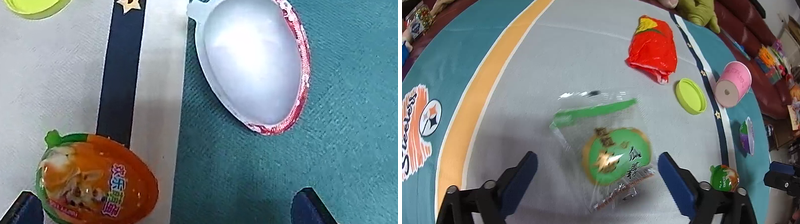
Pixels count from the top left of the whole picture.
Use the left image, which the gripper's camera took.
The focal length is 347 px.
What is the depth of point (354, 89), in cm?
16.7
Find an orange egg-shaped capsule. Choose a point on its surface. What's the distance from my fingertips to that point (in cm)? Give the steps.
Where the fingertips would meet: at (170, 198), depth: about 12.9 cm
Orange egg-shaped capsule: at (97, 185), depth: about 16.2 cm
Ahead = object depth - fingertip depth = 16.2 - 12.9 = 3.3 cm
Right of the fingertips: about -3.5 cm
Down from the fingertips: about 0.3 cm
Straight-line distance = sqrt(ahead^2 + right^2 + down^2) = sqrt(3.3^2 + (-3.5)^2 + 0.3^2) = 4.8 cm
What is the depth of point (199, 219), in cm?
16.9
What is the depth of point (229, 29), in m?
0.16
